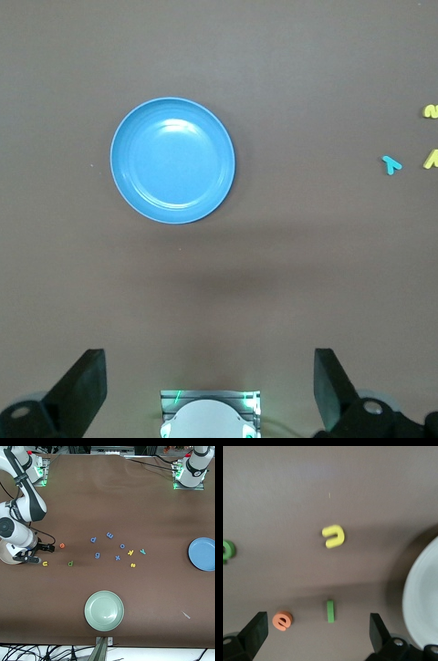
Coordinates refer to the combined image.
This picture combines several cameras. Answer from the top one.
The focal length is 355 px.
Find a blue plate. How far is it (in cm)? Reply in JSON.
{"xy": [173, 161], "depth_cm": 57.0}
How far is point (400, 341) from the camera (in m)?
0.644
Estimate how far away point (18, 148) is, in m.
0.580
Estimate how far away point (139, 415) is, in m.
0.699
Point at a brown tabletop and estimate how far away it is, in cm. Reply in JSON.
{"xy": [304, 292], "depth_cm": 62.6}
